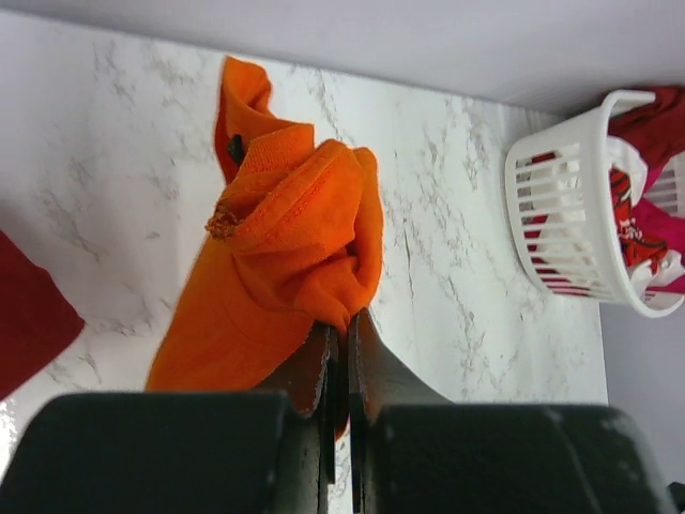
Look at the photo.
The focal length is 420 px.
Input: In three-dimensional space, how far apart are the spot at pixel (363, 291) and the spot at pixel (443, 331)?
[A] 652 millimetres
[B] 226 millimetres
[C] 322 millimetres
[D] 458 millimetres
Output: [D]
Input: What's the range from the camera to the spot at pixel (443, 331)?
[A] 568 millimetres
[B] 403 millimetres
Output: [A]
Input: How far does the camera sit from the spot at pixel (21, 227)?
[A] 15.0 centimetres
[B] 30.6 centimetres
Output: [B]
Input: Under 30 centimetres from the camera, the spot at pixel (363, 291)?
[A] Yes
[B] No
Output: [A]
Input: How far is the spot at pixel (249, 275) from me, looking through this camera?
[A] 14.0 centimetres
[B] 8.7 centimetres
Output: [A]
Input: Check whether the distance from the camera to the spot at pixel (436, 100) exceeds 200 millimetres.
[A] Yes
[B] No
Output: [A]
